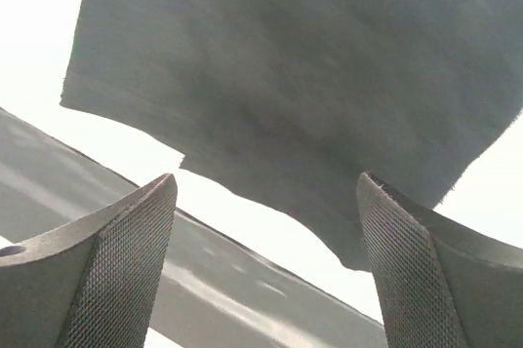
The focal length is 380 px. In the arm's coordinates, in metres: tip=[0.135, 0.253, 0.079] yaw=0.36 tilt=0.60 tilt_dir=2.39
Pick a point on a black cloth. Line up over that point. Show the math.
Black cloth: at (304, 43)
Where the gripper would land: (303, 129)
Error right in the picture ≈ 0.000 m
Error up in the picture ≈ 0.046 m
Picture right, in the arm's axes = (cos(yaw), sin(yaw)) = (cos(0.36), sin(0.36)) = (0.936, 0.352)
Picture up, in the arm's axes = (-sin(yaw), cos(yaw)) = (-0.352, 0.936)
Move = error right × picture right + error up × picture up = 0.000 × (0.936, 0.352) + 0.046 × (-0.352, 0.936) = (-0.016, 0.043) m
Goal = tip + move = (0.135, 0.253) + (-0.016, 0.043) = (0.119, 0.296) m
Distance to move = √((-0.016)² + 0.043²) = 0.046 m
Lined up before moving (within 0.02 m)? 0.046 ≥ 0.02, so no
